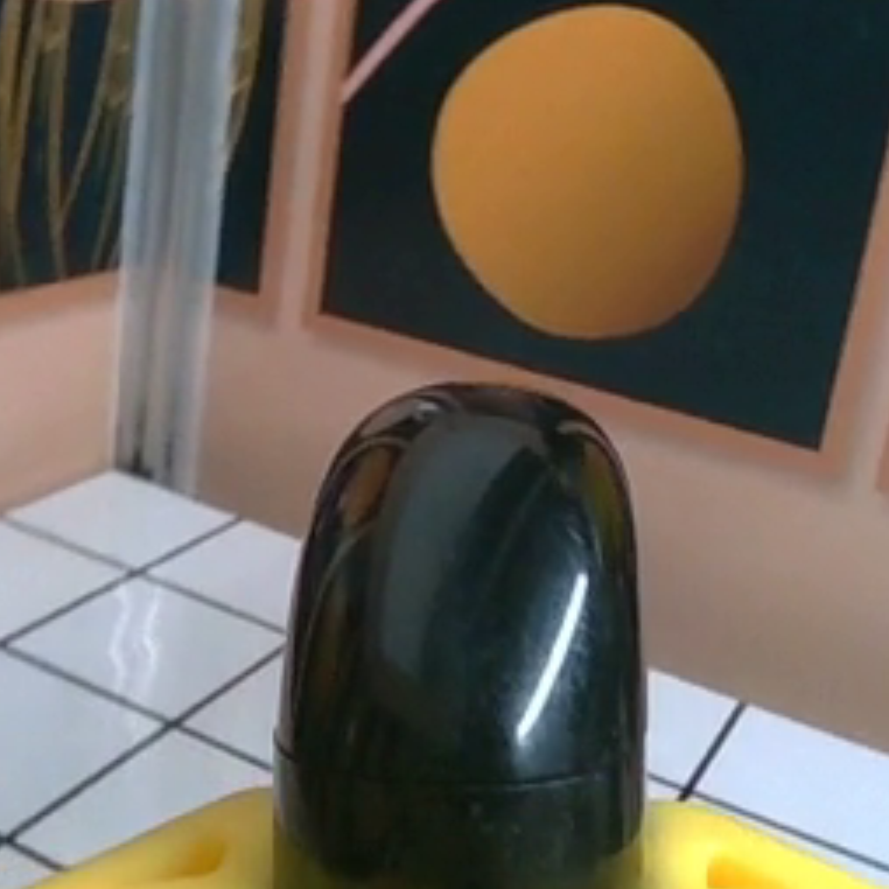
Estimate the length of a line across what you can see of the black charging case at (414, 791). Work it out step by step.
True span ≈ 2.0 cm
Edges: (274, 791), (642, 791)
Apparent span = 642 − 274 = 368 px
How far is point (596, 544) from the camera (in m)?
0.078
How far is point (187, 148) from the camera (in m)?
0.834
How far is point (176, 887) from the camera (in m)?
0.076
